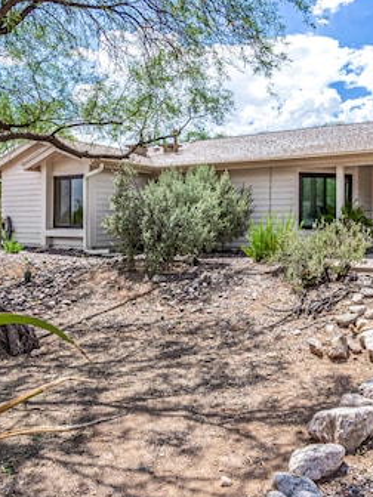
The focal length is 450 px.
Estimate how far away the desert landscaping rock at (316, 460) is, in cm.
262.9
